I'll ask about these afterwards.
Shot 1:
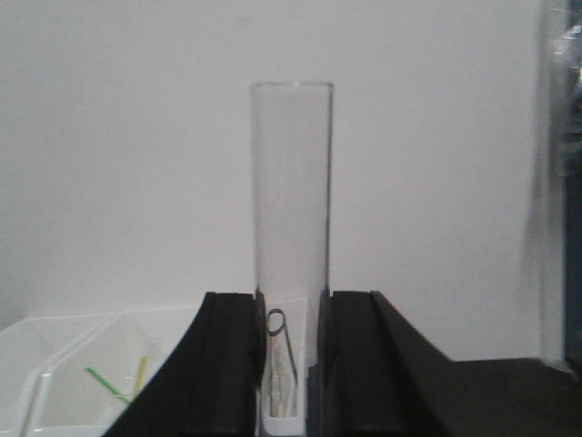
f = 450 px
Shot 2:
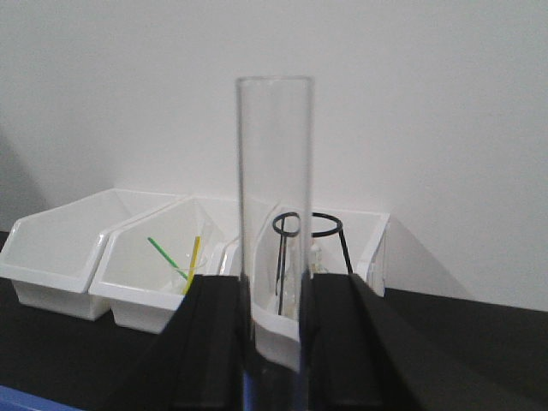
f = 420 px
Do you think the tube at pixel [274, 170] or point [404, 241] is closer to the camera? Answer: Of point [404, 241] and the tube at pixel [274, 170], the one nearer the lens is the tube at pixel [274, 170].
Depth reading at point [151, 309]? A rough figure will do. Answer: The range from the camera to point [151, 309] is 49cm.
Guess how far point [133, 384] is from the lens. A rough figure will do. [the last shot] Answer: In camera coordinates, point [133, 384] has a depth of 7cm.
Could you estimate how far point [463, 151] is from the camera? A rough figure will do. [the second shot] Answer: The z-distance from the camera to point [463, 151] is 54cm.
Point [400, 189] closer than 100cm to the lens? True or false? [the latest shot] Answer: True.
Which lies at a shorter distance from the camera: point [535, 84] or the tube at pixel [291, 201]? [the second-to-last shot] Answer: Of the two, point [535, 84] and the tube at pixel [291, 201], the one nearest the camera is the tube at pixel [291, 201].
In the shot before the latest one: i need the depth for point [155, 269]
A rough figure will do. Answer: From the look of it, point [155, 269] is 70cm from the camera.
